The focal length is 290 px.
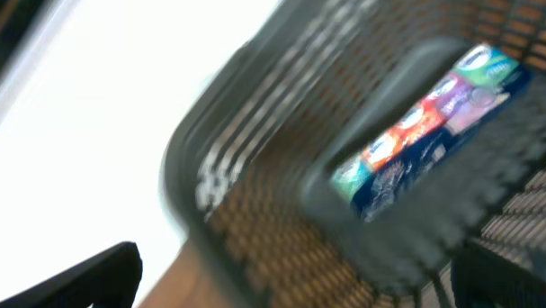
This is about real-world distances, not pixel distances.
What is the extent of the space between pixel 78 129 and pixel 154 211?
0.628 ft

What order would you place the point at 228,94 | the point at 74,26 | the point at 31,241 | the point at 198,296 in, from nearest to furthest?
the point at 228,94
the point at 74,26
the point at 31,241
the point at 198,296

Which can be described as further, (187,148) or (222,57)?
(222,57)

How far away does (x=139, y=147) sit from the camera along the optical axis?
427 mm

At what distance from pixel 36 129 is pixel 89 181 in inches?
3.69

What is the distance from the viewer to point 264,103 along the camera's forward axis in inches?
13.86

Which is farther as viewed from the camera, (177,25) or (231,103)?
(177,25)

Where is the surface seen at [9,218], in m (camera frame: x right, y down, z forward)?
(-0.364, 0.089, 0.407)

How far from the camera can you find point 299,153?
0.440 m

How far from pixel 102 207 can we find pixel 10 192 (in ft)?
0.360

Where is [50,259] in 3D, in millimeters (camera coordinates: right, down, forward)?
(-345, 164, 455)

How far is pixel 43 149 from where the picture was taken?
1.266 feet

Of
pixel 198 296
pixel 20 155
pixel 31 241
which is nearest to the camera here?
pixel 20 155

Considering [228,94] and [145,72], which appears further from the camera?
[145,72]

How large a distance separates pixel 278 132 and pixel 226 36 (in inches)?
5.93

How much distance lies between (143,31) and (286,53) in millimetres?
180

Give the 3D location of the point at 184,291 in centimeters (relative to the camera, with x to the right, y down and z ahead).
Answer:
(-18.1, 28.2, 60.0)

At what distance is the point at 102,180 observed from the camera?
0.428 meters

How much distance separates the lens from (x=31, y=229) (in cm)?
42.4

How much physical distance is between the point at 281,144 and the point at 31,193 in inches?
13.82

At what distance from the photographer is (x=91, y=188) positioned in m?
0.428

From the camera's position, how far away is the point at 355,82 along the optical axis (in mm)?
431

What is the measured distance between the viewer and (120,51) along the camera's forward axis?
1.199 ft
